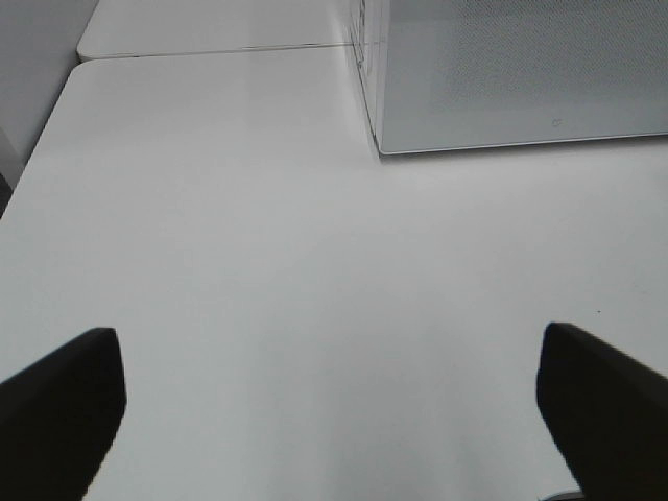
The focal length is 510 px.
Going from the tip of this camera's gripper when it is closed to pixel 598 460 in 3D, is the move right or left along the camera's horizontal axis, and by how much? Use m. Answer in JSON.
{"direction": "right", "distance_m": 0.051}

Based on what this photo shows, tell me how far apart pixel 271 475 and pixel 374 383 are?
0.238 feet

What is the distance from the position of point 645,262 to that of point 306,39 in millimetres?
381

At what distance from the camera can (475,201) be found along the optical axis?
379 millimetres

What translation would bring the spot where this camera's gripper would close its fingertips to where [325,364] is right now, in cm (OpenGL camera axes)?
(-0.4, -4.9, -18.2)

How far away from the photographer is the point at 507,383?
0.291 metres

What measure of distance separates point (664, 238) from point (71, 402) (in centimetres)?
36.9

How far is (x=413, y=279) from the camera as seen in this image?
1.114ft

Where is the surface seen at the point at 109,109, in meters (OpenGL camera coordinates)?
(-0.207, 0.110, -0.481)

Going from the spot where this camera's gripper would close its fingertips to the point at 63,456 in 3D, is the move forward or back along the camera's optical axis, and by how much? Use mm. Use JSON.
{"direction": "back", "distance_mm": 25}

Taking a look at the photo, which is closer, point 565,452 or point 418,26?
point 565,452

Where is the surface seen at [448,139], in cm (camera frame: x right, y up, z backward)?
(9.0, 6.9, -39.9)

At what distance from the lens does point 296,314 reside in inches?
12.84

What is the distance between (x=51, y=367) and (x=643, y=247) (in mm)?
358

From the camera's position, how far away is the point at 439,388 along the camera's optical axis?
11.43 inches

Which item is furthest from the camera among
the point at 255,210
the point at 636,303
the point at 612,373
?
the point at 255,210

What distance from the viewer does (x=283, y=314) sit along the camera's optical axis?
327 millimetres

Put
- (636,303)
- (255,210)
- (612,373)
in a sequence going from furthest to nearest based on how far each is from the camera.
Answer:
(255,210), (636,303), (612,373)

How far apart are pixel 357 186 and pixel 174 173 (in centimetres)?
14.9

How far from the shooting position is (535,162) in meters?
0.403

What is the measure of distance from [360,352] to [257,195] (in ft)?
0.504

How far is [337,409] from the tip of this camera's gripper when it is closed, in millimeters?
178

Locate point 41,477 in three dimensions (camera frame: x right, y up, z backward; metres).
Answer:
(-0.050, -0.043, -0.089)

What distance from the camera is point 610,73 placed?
367 mm

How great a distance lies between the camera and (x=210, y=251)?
0.364 m

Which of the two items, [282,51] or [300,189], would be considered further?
[282,51]

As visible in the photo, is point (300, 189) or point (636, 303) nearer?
point (636, 303)
